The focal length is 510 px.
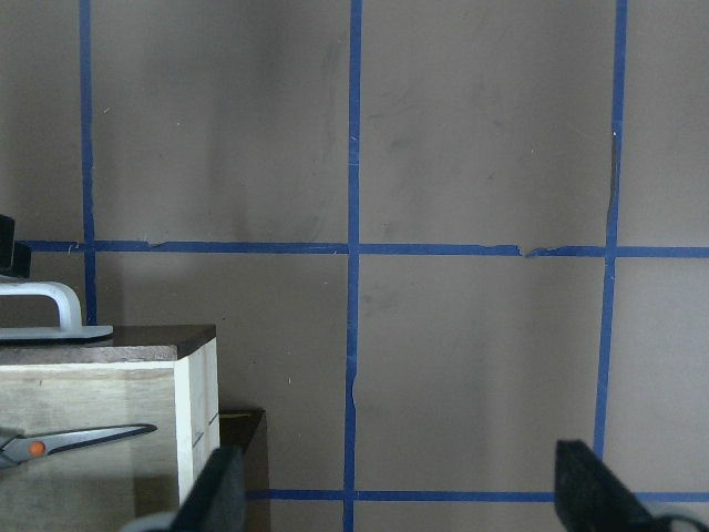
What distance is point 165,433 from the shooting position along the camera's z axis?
36.0 centimetres

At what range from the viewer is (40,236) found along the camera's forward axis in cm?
47.2

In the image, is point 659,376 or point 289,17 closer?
point 289,17

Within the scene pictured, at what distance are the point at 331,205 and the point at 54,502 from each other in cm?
31.3

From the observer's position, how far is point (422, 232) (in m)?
0.473

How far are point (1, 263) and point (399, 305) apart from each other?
308mm

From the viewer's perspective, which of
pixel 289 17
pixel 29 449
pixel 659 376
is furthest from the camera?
pixel 659 376

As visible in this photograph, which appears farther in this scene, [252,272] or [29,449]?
[252,272]

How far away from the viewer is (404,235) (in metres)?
0.473

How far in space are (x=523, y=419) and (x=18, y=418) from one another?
419mm

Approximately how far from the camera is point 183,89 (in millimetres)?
461

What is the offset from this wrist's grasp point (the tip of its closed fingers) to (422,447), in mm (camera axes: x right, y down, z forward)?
(51, 113, 330)

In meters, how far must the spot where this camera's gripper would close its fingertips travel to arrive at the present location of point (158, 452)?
0.260

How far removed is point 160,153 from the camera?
46.6 centimetres

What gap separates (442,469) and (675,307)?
267 millimetres

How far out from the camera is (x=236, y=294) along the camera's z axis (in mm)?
478

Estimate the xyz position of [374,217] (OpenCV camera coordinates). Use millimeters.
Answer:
(17, -46, 472)

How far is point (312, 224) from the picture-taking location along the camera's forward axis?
1.549 feet

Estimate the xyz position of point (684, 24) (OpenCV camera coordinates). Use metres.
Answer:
(0.294, -0.218, 0.457)

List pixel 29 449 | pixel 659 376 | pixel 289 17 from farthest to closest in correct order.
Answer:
pixel 659 376, pixel 289 17, pixel 29 449

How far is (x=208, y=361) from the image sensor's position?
1.122ft

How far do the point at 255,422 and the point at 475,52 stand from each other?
38.4 centimetres

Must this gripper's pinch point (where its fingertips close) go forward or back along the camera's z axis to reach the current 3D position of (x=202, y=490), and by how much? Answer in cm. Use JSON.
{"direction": "back", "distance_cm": 4.1}

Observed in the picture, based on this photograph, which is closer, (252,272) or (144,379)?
(144,379)

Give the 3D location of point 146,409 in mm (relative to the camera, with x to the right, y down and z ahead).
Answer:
(-146, 99, 360)

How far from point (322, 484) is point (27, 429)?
258 millimetres

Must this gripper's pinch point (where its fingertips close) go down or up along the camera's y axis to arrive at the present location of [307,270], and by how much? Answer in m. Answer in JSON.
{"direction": "up", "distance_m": 0.055}
